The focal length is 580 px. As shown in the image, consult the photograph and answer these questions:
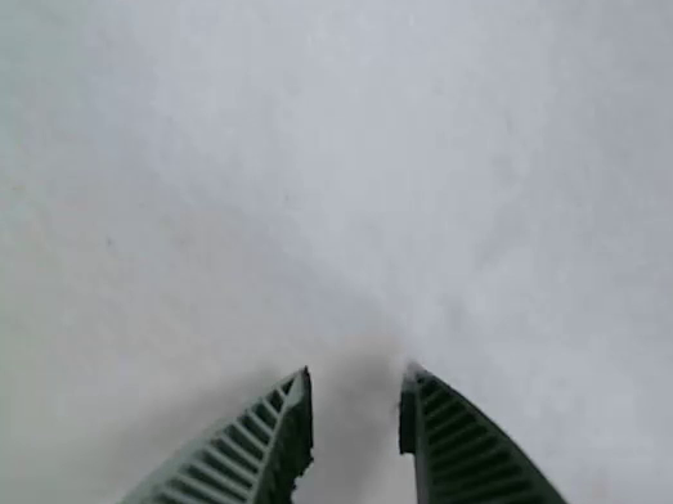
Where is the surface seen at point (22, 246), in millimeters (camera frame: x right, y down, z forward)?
(-77, -1, 144)

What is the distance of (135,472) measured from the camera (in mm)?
148

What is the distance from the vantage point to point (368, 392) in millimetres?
147

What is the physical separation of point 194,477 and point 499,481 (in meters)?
0.048

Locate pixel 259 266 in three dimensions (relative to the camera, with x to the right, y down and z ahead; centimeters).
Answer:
(-1.9, 0.4, 14.4)

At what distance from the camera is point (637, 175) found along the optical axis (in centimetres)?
14.4

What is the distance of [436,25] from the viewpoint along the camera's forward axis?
14.1 cm

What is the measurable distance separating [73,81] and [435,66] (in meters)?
0.086

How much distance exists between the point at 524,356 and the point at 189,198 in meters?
0.092

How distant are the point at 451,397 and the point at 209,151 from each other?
8.1cm

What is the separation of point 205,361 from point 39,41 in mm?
86

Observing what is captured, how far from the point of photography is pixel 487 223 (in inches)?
5.67

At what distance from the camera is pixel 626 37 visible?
142 mm

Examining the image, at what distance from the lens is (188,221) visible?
144 mm

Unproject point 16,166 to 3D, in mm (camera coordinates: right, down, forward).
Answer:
(-77, -21, 142)

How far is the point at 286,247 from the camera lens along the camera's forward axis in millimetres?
144

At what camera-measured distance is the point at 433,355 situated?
0.146m

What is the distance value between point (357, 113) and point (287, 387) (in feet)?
0.220
